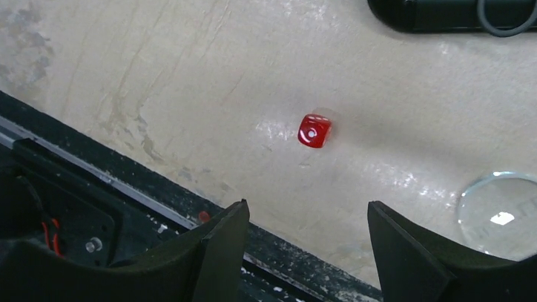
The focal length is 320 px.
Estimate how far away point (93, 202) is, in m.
0.285
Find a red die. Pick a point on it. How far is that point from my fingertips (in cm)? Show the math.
Where the fingertips would meet: pixel (307, 207), depth ≈ 14.6 cm
Red die: pixel (314, 129), depth ≈ 20.3 cm
Forward = object depth - fingertip depth = 20.3 - 14.6 = 5.7 cm
Right of the fingertips ≈ 0.4 cm
Down from the fingertips ≈ -3.5 cm
Straight-line distance = √(forward² + right² + down²) = √(5.7² + 0.4² + (-3.5)²) = 6.7 cm
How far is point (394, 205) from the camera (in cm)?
21.7
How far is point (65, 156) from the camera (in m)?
0.296
